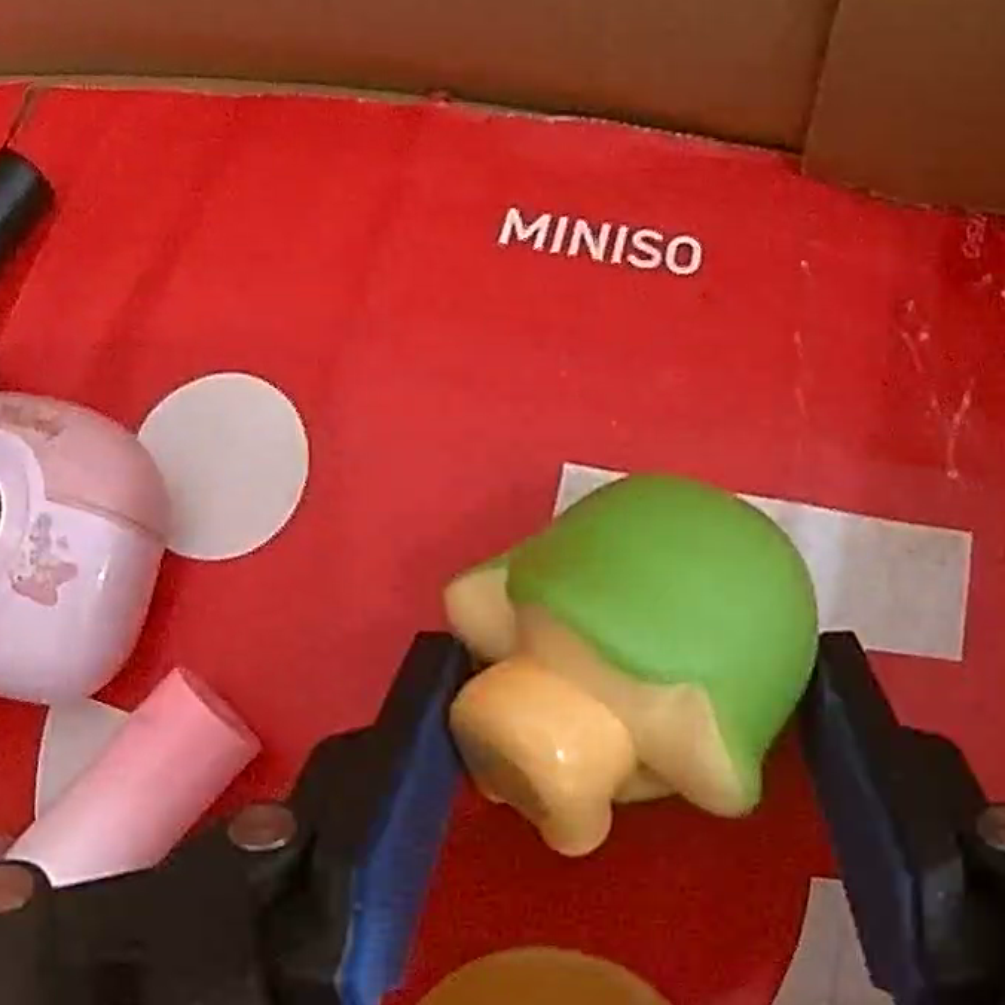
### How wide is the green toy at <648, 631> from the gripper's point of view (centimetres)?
4.4 cm, roughly.

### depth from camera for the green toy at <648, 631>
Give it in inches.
I'd say 3.8 in.

